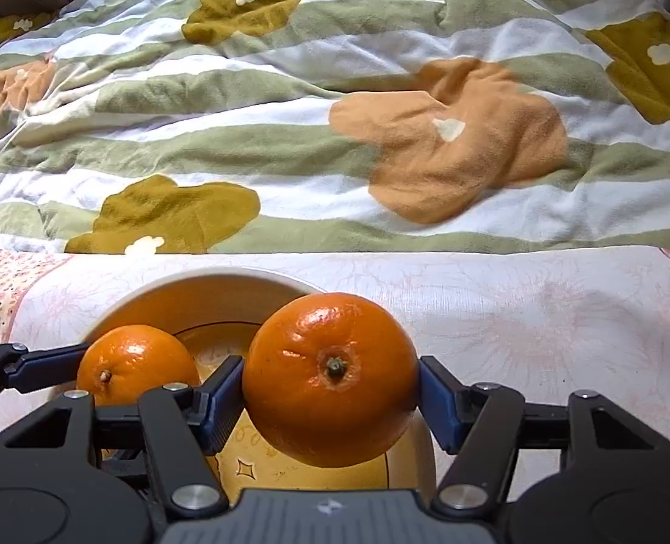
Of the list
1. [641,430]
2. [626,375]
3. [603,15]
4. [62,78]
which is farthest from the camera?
[62,78]

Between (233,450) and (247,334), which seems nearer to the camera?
(233,450)

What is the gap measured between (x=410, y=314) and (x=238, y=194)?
348 mm

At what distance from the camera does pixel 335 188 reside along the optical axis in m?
0.50

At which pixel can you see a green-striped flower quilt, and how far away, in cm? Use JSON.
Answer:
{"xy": [291, 127], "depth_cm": 54.5}

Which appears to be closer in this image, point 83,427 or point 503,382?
point 83,427

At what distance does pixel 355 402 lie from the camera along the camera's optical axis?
0.12 meters

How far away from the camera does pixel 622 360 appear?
0.631 feet

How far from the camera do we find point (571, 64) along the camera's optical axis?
19.44 inches

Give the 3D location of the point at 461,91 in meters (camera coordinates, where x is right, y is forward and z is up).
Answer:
(0.166, 0.546, 0.234)

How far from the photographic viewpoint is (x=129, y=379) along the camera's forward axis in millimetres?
180

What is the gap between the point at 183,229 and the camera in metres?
0.52

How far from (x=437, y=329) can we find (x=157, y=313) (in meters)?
0.14

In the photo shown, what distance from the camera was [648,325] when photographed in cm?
19.4

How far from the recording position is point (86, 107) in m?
0.67

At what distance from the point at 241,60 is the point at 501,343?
2.029 ft

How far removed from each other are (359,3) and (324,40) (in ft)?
0.27

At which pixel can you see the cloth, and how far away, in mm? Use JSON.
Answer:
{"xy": [565, 322], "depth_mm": 209}

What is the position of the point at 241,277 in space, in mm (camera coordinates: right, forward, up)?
(-45, 216, -3)
